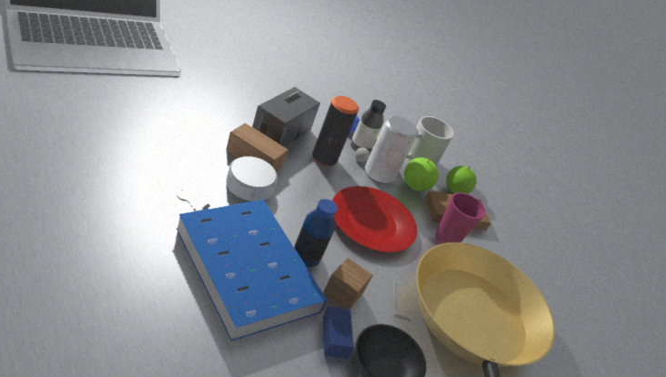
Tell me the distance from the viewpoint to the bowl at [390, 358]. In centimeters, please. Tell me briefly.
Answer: The camera is 80.5 centimetres from the bowl at [390, 358].
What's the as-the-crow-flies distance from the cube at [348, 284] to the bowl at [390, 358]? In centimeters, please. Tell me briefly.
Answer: Somewhere around 12.1 centimetres.
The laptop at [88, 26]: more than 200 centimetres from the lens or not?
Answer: Nope
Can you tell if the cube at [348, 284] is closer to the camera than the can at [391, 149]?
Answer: Yep
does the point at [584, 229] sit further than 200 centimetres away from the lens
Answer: Nope
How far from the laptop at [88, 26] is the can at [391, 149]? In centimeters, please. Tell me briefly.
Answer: Straight line: 68.1 centimetres.
